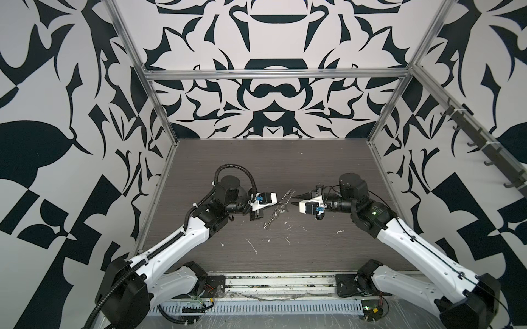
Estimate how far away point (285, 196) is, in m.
0.73
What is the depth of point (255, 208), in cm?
63.7
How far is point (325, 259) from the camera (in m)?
0.82
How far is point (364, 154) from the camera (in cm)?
119.6
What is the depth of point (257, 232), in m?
0.88
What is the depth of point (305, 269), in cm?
79.4
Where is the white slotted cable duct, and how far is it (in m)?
(259, 307), 0.717 m
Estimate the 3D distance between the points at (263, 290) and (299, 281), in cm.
13.4
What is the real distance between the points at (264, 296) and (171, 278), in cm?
34.9
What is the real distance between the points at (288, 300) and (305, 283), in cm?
8.8
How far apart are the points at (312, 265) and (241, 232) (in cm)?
31.4
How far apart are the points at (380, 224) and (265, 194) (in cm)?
29.9
